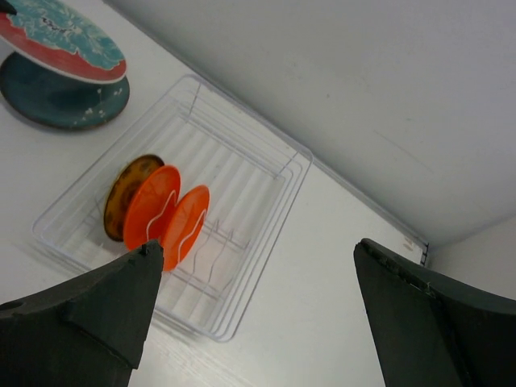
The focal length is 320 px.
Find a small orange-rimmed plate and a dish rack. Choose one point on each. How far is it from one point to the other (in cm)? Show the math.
Small orange-rimmed plate: at (187, 221), depth ≈ 51.2 cm
Dish rack: at (221, 147), depth ≈ 71.5 cm
Difference across the image ≈ 15.1 cm
Depth difference = 71.5 - 51.2 = 20.3 cm
Straight-line distance = √(difference across the image² + depth difference²) = √(15.1² + 20.3²) = 25.3 cm
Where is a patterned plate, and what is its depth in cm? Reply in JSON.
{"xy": [49, 32], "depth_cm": 50.3}
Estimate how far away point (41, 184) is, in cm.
53.3
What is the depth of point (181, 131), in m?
0.690
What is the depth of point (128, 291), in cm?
11.0
